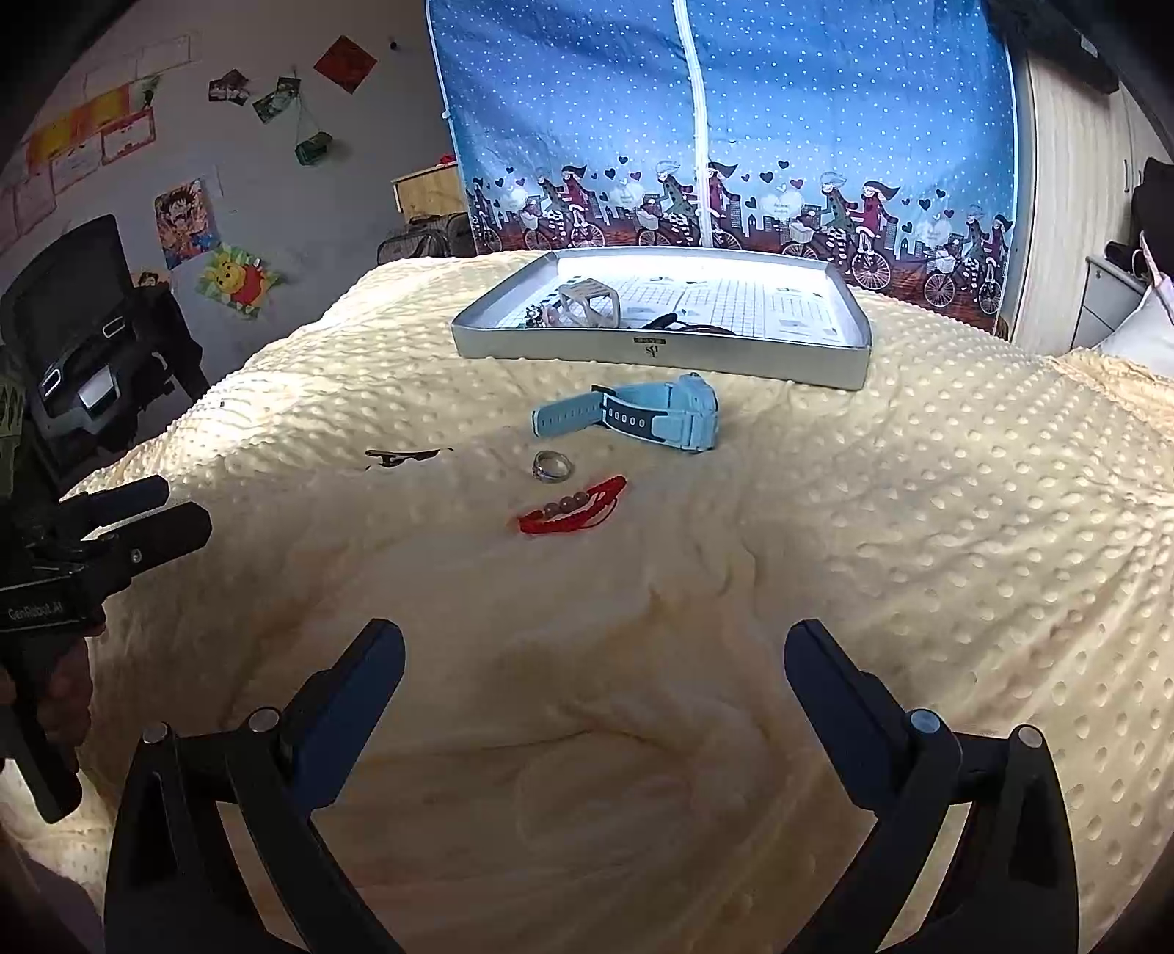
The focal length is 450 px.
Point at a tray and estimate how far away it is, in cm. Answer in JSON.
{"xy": [797, 323], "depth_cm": 36.7}
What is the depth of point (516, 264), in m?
0.569
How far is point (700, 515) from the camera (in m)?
0.204
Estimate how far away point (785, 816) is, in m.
0.099
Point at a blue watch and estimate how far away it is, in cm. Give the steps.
Location: (658, 412)
Edge pixels: (563, 399), (717, 414)
Apparent size = sqrt((717 - 563)^2 + (414 - 399)^2) = 155 px
Actual size ≈ 9.0 cm
Depth = focal length * actual size / apparent size = 450 * 9.0 / 155 = 26.1 cm
